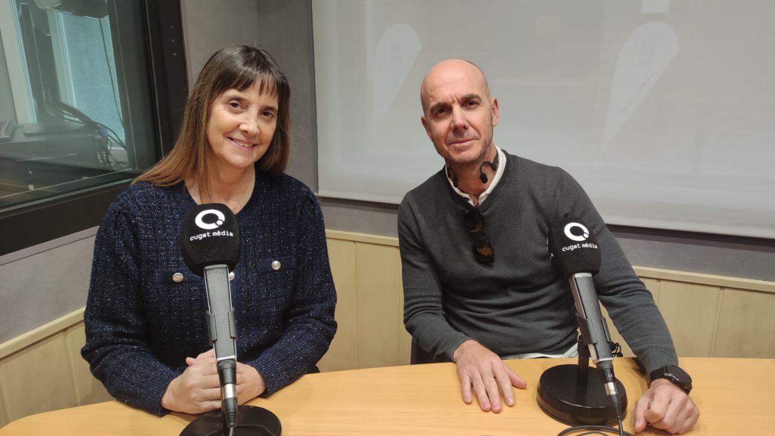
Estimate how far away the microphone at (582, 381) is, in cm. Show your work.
Edges: (579, 218), (578, 426)
True size across the view ≈ 35.0 cm
Size in the image = √((579 - 578)² + (426 - 218)²) = 208 px
Focal length ≈ 520 px
Distance = focal length · true size / size in the image = 520 · 35.0 / 208 = 87.5 cm
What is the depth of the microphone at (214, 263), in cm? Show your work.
Edges: (228, 207), (228, 435)
True size across the view ≈ 34.4 cm
Size in the image = 435 - 207 = 228 px
Distance = focal length · true size / size in the image = 520 · 34.4 / 228 = 78.5 cm
